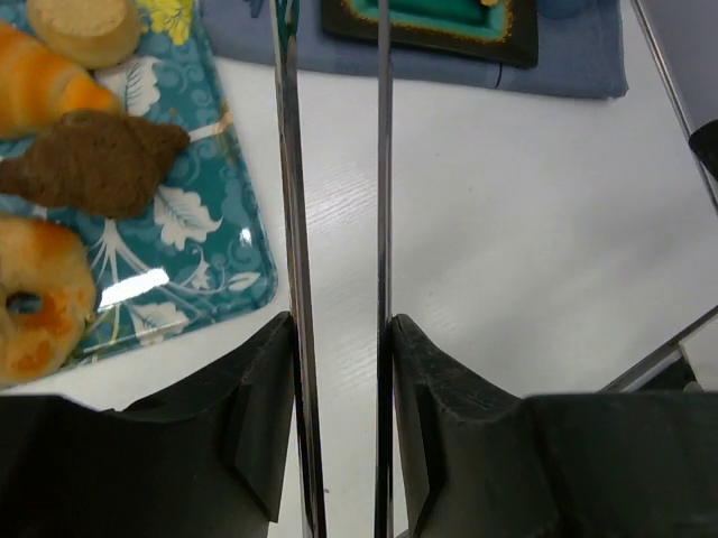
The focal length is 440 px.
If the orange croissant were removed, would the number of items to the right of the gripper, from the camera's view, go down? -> no
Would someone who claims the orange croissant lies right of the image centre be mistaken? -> yes
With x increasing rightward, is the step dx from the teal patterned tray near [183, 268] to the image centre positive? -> yes
